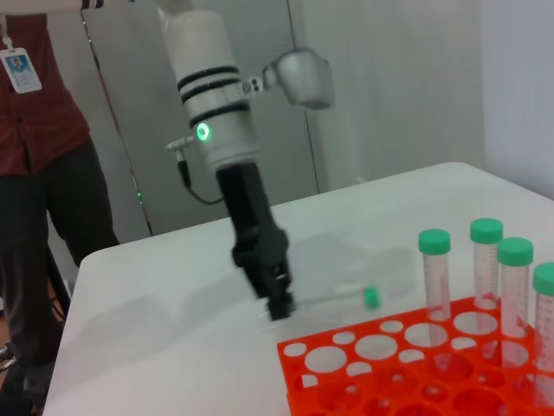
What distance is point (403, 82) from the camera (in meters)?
1.144

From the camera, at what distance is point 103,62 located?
5.131ft

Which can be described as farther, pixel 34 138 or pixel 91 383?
pixel 34 138

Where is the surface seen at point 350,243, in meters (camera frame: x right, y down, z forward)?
(0.101, 0.050, 0.784)

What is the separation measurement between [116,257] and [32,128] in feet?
1.637

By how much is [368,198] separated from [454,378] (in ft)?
1.741

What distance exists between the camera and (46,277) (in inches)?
52.15

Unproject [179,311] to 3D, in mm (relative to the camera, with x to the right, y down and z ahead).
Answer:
(-135, 133, 688)

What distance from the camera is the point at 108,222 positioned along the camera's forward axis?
1.431 meters

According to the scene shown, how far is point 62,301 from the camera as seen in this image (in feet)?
5.295

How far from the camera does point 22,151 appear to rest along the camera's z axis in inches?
46.98

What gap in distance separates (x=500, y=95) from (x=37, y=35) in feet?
3.122

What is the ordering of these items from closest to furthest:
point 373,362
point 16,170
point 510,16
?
point 373,362 < point 510,16 < point 16,170

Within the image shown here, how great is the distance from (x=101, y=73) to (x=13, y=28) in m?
0.490

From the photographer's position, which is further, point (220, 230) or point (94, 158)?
point (94, 158)

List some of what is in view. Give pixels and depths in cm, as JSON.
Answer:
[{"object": "tube", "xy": [351, 297], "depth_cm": 64.8}, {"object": "person", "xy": [39, 191], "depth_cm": 125.0}]

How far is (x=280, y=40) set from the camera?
1.608m

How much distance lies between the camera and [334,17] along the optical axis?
1344 millimetres
